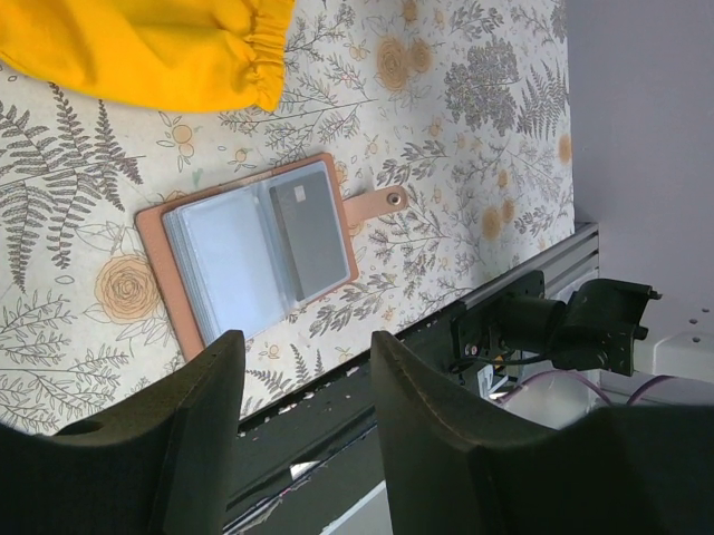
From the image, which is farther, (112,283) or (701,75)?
(701,75)

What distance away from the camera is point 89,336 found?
0.836ft

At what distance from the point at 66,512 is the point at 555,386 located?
743mm

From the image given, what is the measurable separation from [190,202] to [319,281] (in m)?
0.115

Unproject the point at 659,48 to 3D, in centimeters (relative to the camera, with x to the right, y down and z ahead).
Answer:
(39.5, -28.7, 66.1)

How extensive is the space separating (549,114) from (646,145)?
173mm

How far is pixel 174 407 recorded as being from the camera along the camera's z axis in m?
0.081

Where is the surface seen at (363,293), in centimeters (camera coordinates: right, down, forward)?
(0.4, 2.2, 41.2)

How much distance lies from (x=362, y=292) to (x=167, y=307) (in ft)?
0.573

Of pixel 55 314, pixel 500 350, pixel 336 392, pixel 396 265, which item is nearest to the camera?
pixel 55 314

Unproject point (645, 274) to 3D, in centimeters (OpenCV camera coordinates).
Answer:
(43.6, 1.1, 76.2)

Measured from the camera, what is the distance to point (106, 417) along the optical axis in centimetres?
7.4

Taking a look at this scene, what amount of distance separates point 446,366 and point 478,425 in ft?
1.463

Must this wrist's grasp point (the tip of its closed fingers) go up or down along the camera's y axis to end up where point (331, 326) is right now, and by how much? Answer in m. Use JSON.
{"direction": "down", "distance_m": 0.027}

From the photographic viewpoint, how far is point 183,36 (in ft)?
0.841

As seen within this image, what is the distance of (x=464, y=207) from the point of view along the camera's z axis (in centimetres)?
51.6

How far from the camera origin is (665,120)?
68.4 centimetres

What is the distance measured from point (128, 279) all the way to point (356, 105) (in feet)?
0.748

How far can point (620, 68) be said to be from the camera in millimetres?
696

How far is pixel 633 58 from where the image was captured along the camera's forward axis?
0.683m

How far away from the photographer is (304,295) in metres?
0.353

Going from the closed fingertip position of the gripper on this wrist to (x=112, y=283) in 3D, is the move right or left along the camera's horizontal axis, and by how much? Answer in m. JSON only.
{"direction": "left", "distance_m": 0.125}

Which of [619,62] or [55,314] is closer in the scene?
[55,314]

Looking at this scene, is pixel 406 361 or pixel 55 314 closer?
pixel 406 361

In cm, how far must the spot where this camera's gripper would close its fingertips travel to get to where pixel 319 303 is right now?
23.0

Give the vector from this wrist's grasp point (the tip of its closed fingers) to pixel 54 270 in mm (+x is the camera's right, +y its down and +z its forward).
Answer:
(-145, -19, 92)

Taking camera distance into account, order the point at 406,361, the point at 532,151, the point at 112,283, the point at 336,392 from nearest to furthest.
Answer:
the point at 406,361, the point at 112,283, the point at 336,392, the point at 532,151
